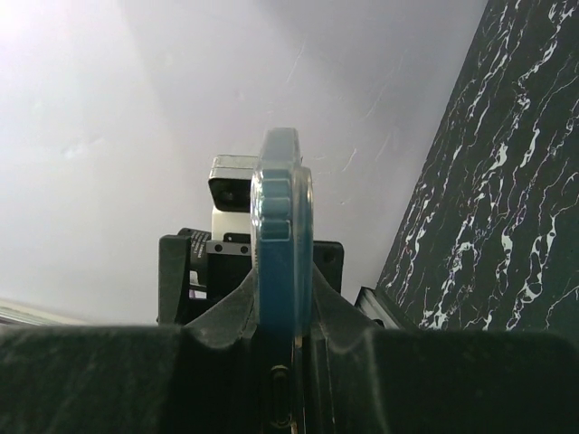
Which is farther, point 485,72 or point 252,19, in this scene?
point 252,19

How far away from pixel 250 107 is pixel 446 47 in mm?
443

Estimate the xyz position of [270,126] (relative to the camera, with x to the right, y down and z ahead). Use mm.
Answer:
(-43, -202, 760)

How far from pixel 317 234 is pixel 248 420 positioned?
74.1 centimetres

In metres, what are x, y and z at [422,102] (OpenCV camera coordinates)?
(0.290, -0.259, 0.773)

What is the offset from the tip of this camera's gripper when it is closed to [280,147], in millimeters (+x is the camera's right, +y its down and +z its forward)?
(-1, -40, -50)

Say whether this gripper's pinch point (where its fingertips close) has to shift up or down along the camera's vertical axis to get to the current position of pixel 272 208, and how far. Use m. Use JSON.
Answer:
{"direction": "up", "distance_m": 0.022}

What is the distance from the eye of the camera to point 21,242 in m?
0.763

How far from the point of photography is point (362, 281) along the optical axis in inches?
32.89

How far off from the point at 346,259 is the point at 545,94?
0.488 meters

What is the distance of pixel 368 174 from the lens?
2.601 feet

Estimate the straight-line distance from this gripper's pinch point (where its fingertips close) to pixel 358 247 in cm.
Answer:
69.1

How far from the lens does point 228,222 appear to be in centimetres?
28.0

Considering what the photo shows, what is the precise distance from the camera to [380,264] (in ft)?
2.708

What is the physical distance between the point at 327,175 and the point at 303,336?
0.719m

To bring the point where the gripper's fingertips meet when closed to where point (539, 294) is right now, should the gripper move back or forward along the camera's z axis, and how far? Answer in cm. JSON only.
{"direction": "forward", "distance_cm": 22.6}

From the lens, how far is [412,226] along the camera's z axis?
2.323ft

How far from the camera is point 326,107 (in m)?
0.761

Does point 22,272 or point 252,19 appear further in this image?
point 22,272

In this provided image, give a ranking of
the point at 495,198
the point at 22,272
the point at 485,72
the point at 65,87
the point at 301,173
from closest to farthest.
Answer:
the point at 301,173 → the point at 495,198 → the point at 485,72 → the point at 65,87 → the point at 22,272

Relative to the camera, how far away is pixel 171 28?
0.712 metres

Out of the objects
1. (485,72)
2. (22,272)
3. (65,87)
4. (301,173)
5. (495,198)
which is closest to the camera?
(301,173)

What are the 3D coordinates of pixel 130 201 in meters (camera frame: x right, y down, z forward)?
(-0.345, -0.042, 0.766)

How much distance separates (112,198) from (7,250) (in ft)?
0.848

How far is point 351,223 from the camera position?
2.655 feet

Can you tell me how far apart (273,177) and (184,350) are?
49 millimetres

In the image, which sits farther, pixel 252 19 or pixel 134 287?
pixel 134 287
